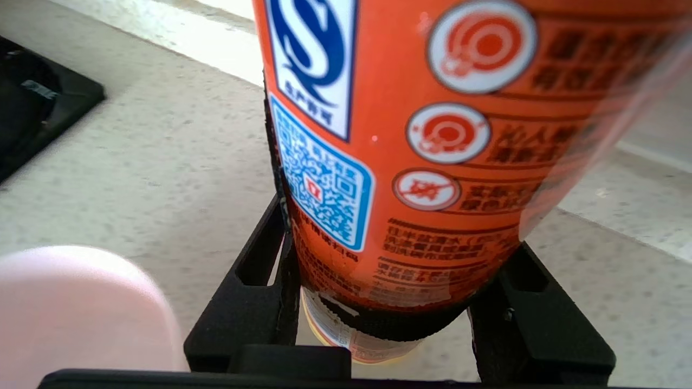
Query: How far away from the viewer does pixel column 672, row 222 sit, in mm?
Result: 174 mm
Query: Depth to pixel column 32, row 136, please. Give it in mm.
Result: 221 mm
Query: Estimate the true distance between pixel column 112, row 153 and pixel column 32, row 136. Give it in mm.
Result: 53 mm
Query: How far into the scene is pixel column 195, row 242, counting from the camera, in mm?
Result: 190 mm
